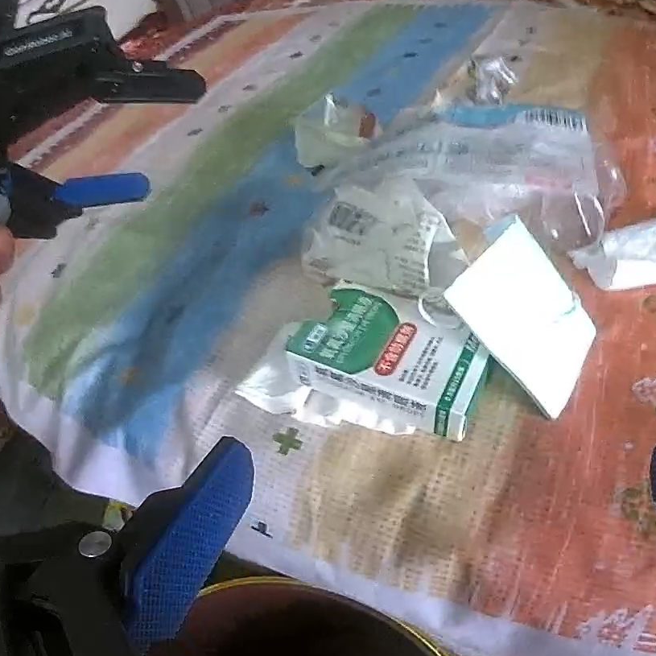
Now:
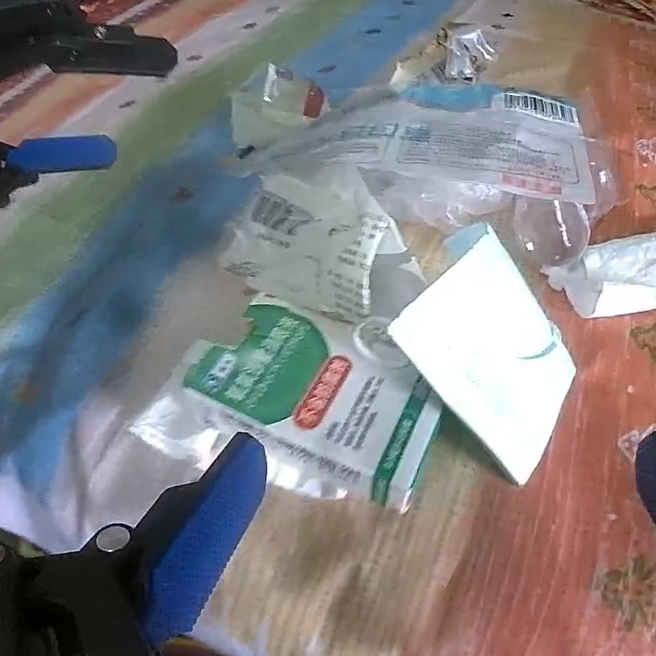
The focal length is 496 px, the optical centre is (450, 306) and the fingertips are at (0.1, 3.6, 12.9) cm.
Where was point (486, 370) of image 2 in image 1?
[522, 329]
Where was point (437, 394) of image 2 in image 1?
[484, 346]
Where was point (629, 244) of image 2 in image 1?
[641, 228]
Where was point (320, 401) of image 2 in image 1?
[394, 355]
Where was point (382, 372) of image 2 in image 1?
[441, 333]
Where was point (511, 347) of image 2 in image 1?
[541, 312]
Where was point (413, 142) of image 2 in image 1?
[455, 155]
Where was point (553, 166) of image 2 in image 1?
[563, 168]
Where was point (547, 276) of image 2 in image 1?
[572, 258]
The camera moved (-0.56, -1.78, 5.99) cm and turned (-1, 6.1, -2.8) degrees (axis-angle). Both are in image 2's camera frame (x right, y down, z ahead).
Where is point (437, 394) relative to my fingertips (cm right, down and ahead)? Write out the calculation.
Same point in image 1: (484, 346)
Lens distortion: small
Without the rotation = (484, 346) rotated by (1, -6.1, 2.8) degrees = (429, 338)
Disparity in y = 338 - 394 = -56 px
Pixels from centre = 338 - 306 = 32 px
Depth = (focal length · move down - pixels from centre · move ahead) / disparity = (496 · (-1.78) - 32 · 5.99) / (-56) = (-882.88 - 191.68) / (-56) = -1074.56 / (-56) = 19.2 cm
Right of the camera = (x - centre x) · depth / focal length = (437 - 450) · 19.2 / 496 = -0.5 cm
Down from the camera = (y - centre y) · depth / focal length = (394 - 306) · 19.2 / 496 = 3.4 cm
From the fingertips = (right, down, depth) - fingertips = (-0.5, 3.4, 19.2) - (0.1, 3.6, 12.9) = (-0.6, -0.2, 6.3) cm
Between the fingers? no
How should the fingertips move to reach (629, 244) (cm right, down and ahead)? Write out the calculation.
Same point in image 1: (641, 228)
Lens distortion: too large to triangulate
Depth ≈ 28.8 cm
Right of the camera ≈ 10.9 cm
Down from the camera ≈ -3.8 cm
From the fingertips = (right, down, depth) - fingertips = (10.9, -3.8, 28.8) - (0.1, 3.6, 12.9) = (10.8, -7.4, 15.9) cm
Between the fingers? no
